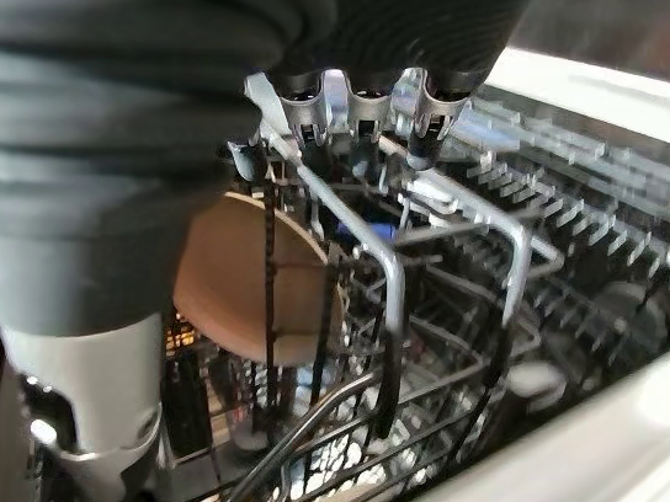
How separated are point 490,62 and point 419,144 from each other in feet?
0.257

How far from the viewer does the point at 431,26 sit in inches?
2.95

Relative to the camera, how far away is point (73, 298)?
0.062m

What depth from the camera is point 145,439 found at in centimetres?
9.4

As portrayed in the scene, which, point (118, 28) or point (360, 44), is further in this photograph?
point (360, 44)

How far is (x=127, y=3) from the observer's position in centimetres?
4.2

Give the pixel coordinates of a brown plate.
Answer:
[238, 276]

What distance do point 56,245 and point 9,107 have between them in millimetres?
19

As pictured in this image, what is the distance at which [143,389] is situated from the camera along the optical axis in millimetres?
82

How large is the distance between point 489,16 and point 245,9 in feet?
0.154

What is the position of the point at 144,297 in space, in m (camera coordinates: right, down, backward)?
(-0.035, 0.009, -0.070)

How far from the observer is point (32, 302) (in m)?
0.061

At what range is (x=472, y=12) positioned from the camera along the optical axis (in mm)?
73

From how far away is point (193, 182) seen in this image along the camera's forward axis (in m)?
0.062

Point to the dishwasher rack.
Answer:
(455, 287)

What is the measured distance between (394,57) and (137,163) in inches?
2.12

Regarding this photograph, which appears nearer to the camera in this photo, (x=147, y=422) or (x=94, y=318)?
(x=94, y=318)

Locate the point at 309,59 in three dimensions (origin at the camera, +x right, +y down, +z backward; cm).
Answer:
(-0.5, -3.7, -7.8)
